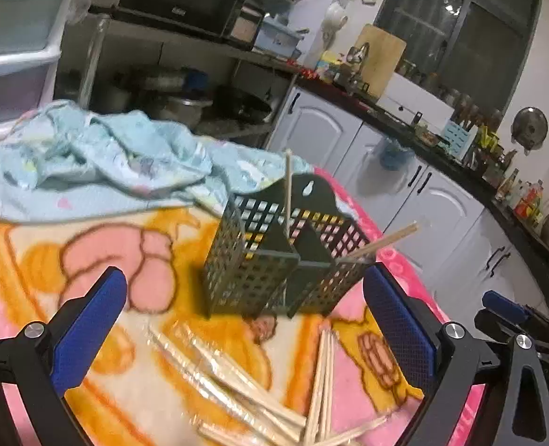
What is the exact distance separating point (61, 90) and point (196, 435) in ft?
2.993

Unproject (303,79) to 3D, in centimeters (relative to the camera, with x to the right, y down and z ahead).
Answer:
(16.9, -75.6, 141.2)

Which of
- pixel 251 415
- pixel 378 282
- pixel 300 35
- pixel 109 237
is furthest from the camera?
pixel 300 35

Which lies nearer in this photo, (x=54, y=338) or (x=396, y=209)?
(x=54, y=338)

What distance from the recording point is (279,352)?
0.307 meters

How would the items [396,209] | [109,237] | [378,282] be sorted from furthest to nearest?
[396,209] → [109,237] → [378,282]

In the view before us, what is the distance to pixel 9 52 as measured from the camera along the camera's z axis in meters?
0.301

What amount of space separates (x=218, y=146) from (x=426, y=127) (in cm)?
152.0

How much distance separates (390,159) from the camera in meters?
1.287

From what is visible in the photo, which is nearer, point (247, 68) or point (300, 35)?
point (300, 35)

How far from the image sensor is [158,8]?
514 mm

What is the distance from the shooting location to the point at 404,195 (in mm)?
1421

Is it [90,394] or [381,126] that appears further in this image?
[381,126]

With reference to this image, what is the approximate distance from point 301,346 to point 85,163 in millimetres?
378

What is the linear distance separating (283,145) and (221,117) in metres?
0.447

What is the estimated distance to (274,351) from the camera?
1.004 feet

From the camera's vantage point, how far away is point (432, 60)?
5.292ft

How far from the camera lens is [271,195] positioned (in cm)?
31.2

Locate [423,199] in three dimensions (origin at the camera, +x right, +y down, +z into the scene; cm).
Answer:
(78.8, -10.1, 138.4)

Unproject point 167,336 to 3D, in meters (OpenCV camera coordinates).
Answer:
(-0.102, 0.116, 0.259)

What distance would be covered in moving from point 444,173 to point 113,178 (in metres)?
1.457

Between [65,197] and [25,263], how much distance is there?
12.3cm

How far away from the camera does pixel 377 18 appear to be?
5.156ft
